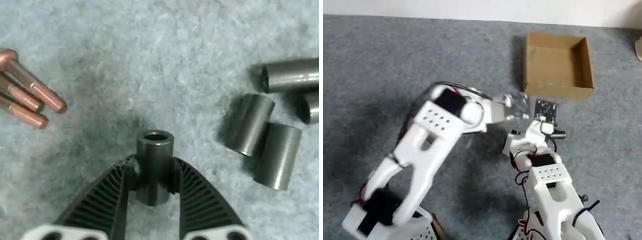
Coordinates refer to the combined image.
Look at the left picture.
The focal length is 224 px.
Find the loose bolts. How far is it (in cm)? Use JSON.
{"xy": [32, 97], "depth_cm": 17.5}
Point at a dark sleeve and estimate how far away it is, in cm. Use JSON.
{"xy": [155, 150], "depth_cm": 10.5}
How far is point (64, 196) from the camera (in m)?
0.158
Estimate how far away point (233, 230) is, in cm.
7.6
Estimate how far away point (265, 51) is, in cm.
14.7
